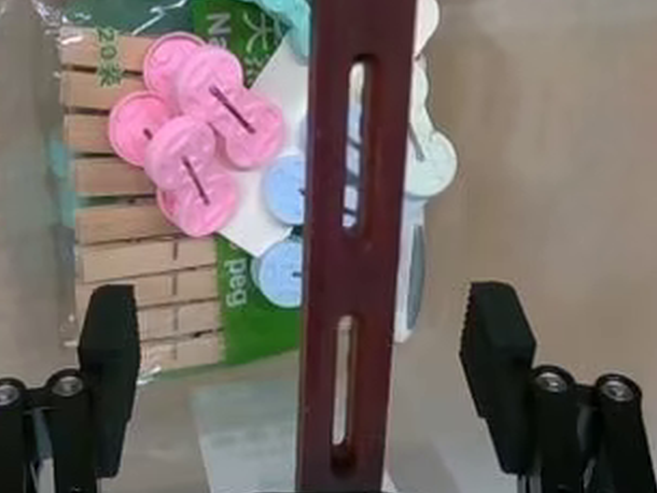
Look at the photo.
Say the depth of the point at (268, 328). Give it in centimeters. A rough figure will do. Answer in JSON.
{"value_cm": 33}

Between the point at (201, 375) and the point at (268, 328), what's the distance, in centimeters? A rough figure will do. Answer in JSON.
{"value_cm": 3}

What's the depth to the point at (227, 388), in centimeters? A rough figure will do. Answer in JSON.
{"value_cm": 33}

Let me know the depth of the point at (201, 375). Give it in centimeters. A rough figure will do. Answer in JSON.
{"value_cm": 33}

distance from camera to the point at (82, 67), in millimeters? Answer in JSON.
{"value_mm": 273}

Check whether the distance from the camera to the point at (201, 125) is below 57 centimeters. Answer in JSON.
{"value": true}

